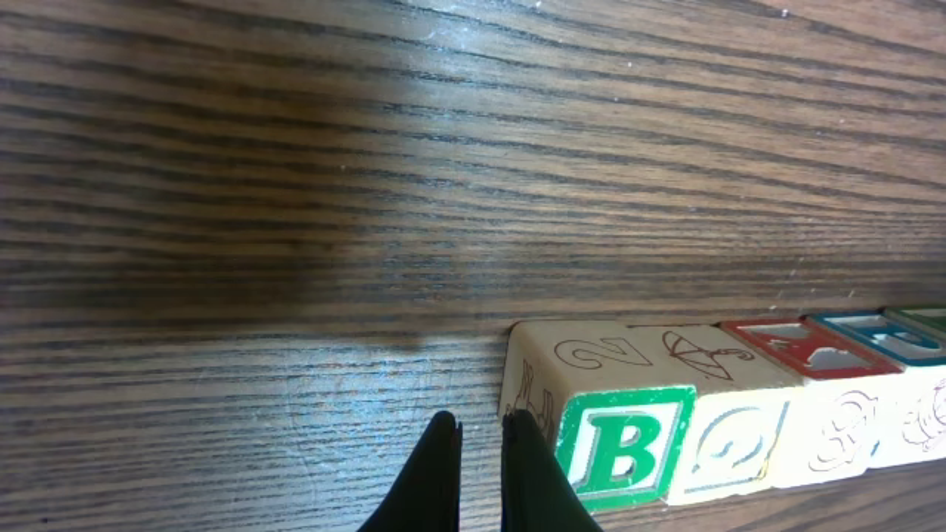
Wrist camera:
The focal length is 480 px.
To stack the blue-lettered cream block at <911, 442> on top of the wooden block at <609, 377>, which way across the picture must the blue-lettered cream block at <911, 442> be moved, left or right?
=> left
Suppose the picture is reflected across a vertical line. Would the wooden block at <609, 377> then sit to the right or left of the blue-lettered cream block at <911, 442>?
=> right
